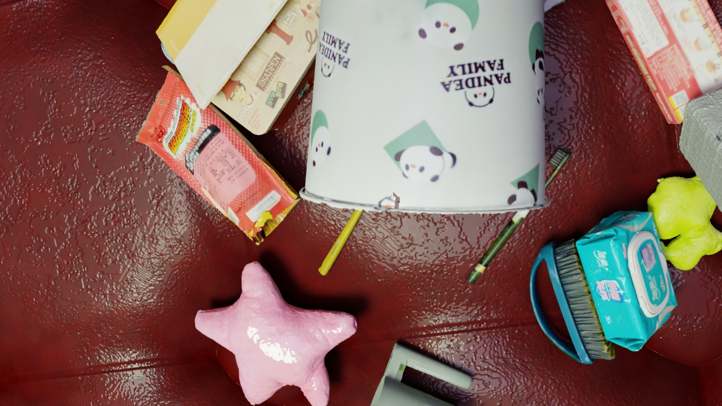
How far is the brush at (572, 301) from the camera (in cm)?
57.8
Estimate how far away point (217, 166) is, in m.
0.571
